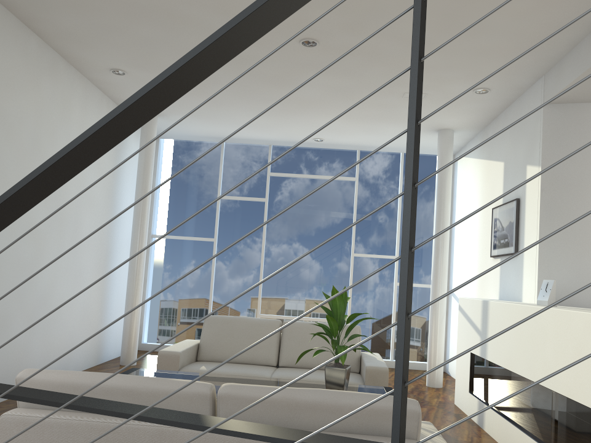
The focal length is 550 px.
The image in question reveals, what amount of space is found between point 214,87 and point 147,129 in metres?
1.13

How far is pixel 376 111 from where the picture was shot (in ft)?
15.7

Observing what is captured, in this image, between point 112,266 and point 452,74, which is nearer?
point 452,74

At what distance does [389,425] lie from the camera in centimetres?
163

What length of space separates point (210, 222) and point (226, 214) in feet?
0.65

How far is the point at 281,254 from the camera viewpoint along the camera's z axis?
6147mm

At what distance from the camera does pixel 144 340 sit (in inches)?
240

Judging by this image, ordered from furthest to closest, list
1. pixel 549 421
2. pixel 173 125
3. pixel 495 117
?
pixel 495 117 > pixel 549 421 > pixel 173 125

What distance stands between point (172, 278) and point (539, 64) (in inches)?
169

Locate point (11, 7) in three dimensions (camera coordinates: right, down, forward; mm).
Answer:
(-1693, -1275, 3310)

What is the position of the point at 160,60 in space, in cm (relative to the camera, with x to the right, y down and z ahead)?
(-97, -116, 397)

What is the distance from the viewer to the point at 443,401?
4326 mm

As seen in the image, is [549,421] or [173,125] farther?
[549,421]

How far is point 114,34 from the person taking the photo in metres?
3.58

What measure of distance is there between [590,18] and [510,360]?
1.94 metres

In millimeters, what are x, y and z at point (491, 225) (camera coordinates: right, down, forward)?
(1652, 31, 4570)

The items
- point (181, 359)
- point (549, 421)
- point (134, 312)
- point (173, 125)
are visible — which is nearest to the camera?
point (173, 125)

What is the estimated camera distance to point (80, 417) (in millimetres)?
1625

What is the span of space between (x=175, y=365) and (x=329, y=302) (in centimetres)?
135

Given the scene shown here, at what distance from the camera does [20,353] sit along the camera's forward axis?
3.67m

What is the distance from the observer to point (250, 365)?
4.08m

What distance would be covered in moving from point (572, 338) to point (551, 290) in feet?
2.38

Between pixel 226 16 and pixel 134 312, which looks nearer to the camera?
pixel 226 16
